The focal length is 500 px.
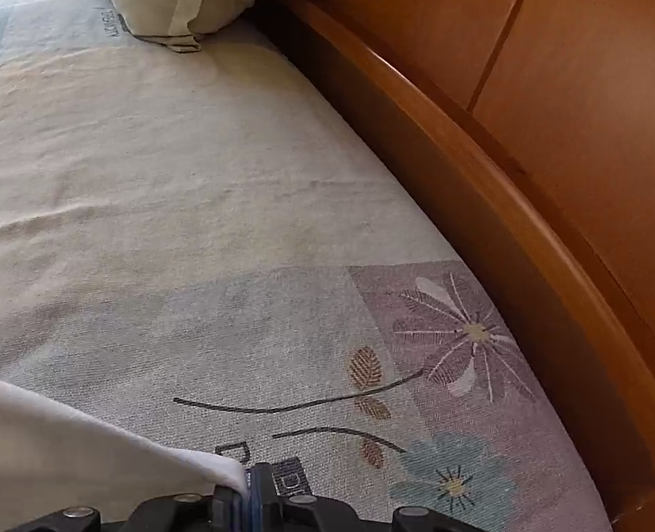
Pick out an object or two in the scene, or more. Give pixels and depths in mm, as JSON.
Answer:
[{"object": "wooden headboard", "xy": [565, 131], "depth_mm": 281}]

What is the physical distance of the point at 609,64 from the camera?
246 millimetres

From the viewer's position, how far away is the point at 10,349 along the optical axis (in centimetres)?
21.3

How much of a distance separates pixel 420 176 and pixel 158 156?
7.70 inches

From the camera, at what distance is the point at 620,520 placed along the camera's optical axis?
0.234 meters

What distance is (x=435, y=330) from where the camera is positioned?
29.2 centimetres

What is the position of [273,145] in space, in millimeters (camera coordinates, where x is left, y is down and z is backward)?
(39, -96, -390)

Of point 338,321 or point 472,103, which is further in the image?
point 472,103

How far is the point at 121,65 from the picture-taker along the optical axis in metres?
0.445

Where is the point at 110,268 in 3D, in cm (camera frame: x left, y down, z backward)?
(12.0, -0.1, -26.4)

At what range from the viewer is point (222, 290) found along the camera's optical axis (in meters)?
0.271

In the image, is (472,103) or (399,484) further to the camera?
(472,103)

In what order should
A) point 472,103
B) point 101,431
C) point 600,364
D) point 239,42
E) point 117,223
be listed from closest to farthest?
point 101,431 → point 600,364 → point 117,223 → point 472,103 → point 239,42

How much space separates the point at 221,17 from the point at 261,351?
42.2cm

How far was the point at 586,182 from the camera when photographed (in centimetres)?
27.1

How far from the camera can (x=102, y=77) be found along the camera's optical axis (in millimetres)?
422

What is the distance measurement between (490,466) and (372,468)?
0.067 m

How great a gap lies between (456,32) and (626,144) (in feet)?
0.537
